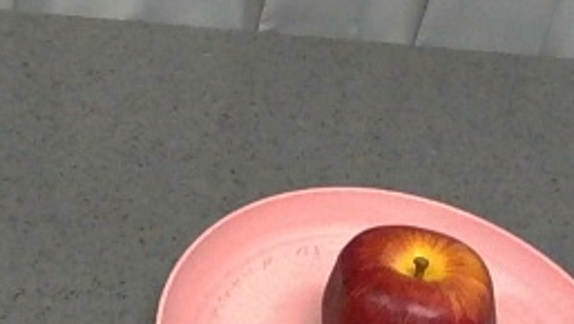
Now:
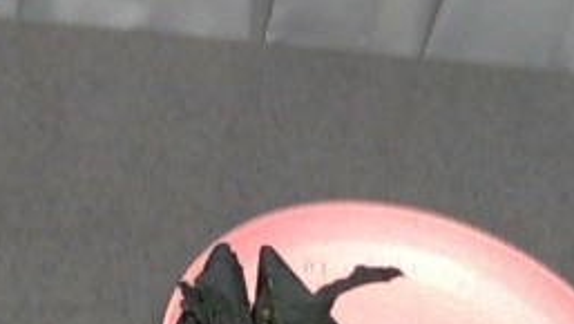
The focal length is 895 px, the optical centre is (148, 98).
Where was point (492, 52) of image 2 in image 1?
[483, 39]
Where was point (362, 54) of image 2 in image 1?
[355, 43]
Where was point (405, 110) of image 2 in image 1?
[397, 97]
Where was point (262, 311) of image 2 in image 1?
on the gripper
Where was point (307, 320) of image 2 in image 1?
on the gripper
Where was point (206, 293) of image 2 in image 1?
on the gripper
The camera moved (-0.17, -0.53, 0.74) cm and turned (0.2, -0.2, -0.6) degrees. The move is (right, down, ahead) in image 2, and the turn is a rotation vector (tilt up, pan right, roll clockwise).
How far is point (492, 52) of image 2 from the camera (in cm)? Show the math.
In image 1: (483, 39)
Lens distortion: small
With the camera's turn undone = (483, 39) rotated by (-0.2, 0.2, 0.6) degrees = (487, 46)
Shift in y = 46 - 52 = -6 px, too small to triangulate
Depth by eye ~ 70.6 cm
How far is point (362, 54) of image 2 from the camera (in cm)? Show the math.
In image 1: (355, 43)
Lens distortion: small
With the camera's turn undone = (355, 43) rotated by (-0.2, 0.2, 0.6) degrees = (359, 48)
Shift in y = 48 - 54 = -6 px, too small to triangulate
Depth by eye ~ 71.0 cm
